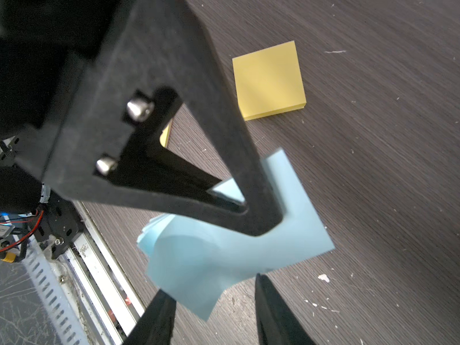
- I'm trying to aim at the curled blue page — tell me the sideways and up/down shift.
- 0.008 metres left / 0.015 metres up
